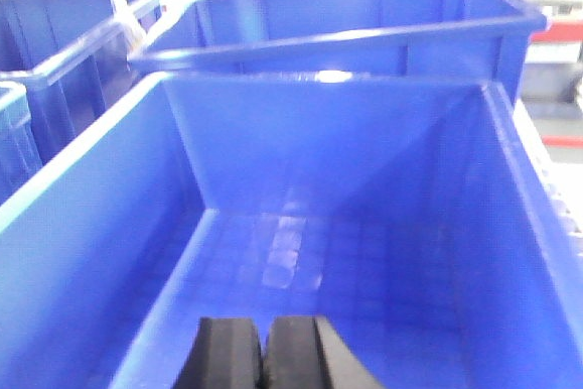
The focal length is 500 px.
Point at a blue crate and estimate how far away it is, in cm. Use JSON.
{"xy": [271, 30], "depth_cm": 90.6}
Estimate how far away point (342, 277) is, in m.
0.506
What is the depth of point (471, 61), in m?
0.577
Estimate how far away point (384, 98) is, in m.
0.496
